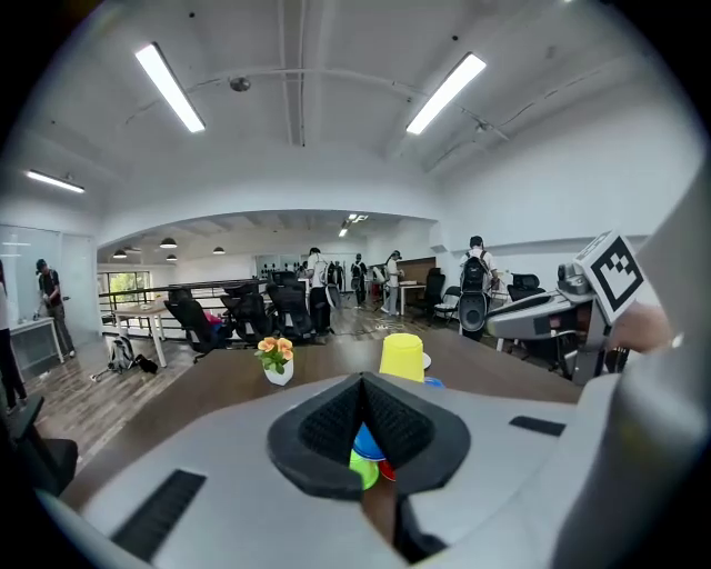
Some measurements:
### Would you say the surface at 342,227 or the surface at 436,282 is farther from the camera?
the surface at 342,227

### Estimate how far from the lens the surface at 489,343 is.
~198 cm

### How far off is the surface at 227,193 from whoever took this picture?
~208 cm

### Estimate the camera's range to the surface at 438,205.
~296 cm

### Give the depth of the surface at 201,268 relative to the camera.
~351 cm

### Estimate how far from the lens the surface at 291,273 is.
~175 cm

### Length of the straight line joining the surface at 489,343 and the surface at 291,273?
~279 cm

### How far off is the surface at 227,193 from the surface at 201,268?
~271 cm

